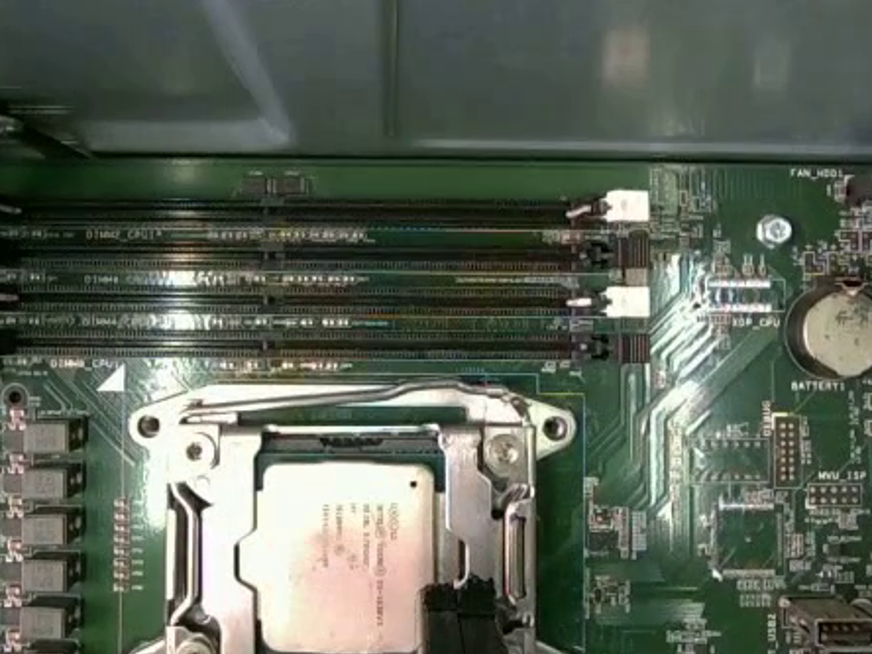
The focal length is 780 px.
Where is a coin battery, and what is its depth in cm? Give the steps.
Position in the image: (841, 332)
Edges: (837, 281), (837, 378)
Span in the image = 378 − 281 = 97 px
True span ≈ 2.2 cm
Distance = focal length × true span ÷ span in the image = 780 × 2.2 ÷ 97 = 17.7 cm
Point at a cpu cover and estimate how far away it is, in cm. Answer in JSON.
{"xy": [205, 499], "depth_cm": 17.6}
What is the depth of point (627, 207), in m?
0.17
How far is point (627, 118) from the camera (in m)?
0.16
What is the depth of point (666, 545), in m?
0.18
